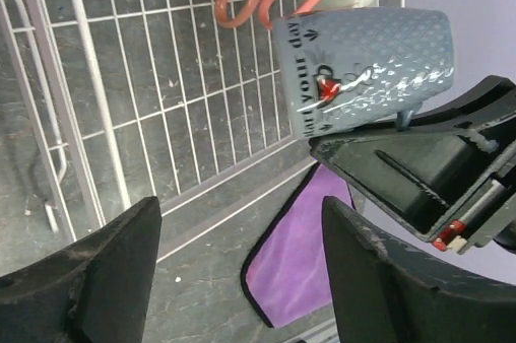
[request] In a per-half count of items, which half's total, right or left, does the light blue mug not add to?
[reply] Left
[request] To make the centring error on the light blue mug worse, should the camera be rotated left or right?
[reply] Left
